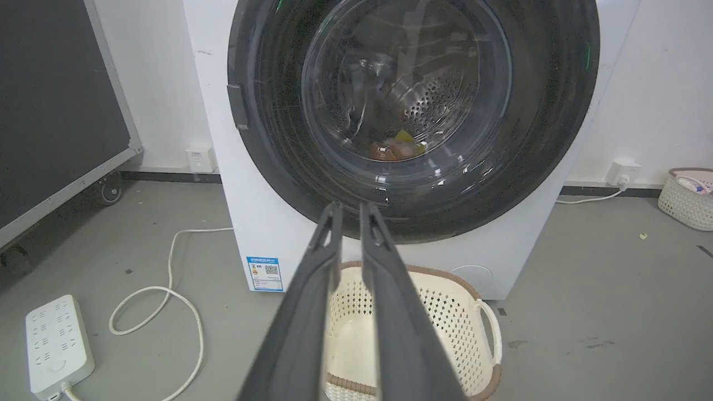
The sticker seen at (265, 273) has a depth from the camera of 609 millimetres.
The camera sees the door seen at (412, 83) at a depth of 432 millimetres.
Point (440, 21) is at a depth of 373 millimetres.
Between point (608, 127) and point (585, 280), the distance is 608 millimetres.
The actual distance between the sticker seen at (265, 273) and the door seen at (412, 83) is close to 492 millimetres.
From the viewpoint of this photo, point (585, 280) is 730 millimetres away.
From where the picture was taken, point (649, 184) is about 1069 millimetres away.
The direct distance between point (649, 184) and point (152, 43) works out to 1971 millimetres.
